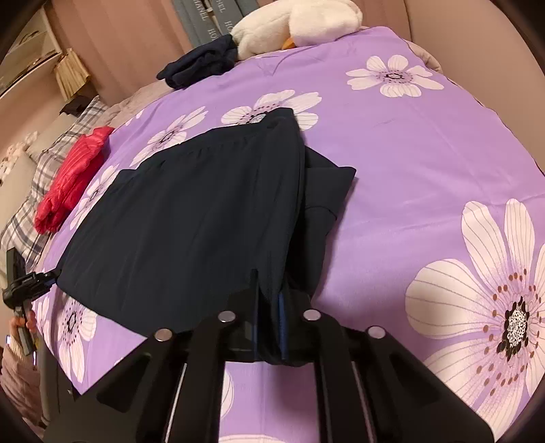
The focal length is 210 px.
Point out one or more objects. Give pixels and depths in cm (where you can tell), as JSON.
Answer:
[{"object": "plaid pillow", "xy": [44, 177]}, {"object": "red puffy jacket", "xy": [71, 177]}, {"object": "small dark folded garment", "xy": [201, 63], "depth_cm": 49.4}, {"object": "white plush toy", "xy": [300, 24]}]

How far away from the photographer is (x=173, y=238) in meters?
0.20

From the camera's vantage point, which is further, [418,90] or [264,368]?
[418,90]

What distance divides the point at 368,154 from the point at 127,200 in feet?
1.24

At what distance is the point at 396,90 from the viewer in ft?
0.93

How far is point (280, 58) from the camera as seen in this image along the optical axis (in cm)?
47.2

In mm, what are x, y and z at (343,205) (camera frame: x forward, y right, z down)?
(185, 68, -15)

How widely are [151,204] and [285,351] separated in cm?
26.8

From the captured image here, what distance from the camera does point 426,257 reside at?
12.9cm

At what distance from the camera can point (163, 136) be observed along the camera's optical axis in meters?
0.51

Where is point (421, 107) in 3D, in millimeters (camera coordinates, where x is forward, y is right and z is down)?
(234, 244, -185)

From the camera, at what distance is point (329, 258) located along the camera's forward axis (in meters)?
0.16

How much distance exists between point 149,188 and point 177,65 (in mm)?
551

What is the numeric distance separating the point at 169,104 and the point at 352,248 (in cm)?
73.6

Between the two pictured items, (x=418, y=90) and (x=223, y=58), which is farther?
(x=223, y=58)

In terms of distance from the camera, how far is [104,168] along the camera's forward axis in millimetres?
591

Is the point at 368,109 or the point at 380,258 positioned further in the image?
the point at 368,109

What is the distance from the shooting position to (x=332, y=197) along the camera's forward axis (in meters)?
0.17
